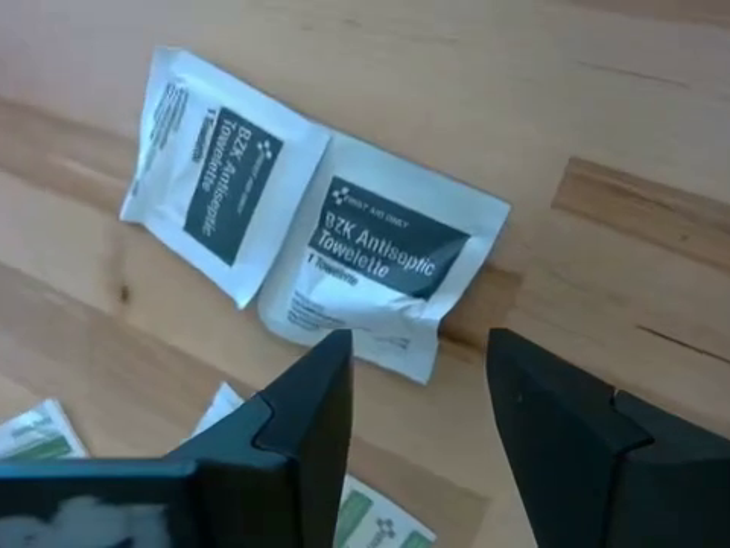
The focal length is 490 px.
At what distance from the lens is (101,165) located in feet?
0.493

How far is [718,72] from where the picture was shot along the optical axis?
0.092 meters

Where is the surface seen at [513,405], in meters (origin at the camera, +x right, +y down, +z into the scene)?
(0.027, 0.024, 0.091)

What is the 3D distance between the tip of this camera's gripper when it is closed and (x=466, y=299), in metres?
0.018

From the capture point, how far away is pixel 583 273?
0.108m

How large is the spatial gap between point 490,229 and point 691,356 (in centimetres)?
5.1

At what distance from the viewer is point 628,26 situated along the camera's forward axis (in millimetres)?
96

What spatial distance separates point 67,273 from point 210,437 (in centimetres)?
12.8

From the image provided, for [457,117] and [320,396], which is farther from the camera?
[457,117]

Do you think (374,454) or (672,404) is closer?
(672,404)

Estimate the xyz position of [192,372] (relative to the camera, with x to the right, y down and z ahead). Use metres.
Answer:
(-0.052, 0.030, 0.153)

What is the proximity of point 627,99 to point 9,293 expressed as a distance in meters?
0.197

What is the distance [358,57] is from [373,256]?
0.048m

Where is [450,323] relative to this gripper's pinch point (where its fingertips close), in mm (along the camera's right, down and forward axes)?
(7, -6, 13)

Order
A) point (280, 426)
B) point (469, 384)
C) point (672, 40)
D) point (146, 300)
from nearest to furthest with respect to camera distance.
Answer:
point (280, 426) < point (672, 40) < point (469, 384) < point (146, 300)

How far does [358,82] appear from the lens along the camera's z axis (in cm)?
11.8

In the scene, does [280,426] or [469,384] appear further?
[469,384]

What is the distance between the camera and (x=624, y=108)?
0.099 meters

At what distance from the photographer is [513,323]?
0.381 feet

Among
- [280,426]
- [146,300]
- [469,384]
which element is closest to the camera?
[280,426]

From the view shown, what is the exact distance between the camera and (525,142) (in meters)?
0.107

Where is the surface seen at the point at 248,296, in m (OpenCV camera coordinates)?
(-0.031, 0.006, 0.136)

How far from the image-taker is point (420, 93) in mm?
113

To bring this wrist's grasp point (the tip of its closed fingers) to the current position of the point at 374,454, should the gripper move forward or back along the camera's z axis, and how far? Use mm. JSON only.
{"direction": "forward", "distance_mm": 27}

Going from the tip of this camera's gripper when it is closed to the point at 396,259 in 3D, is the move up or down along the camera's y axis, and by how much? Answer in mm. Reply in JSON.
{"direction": "up", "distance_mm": 21}

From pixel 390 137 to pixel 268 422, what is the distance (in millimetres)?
76

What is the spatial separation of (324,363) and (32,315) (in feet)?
0.451
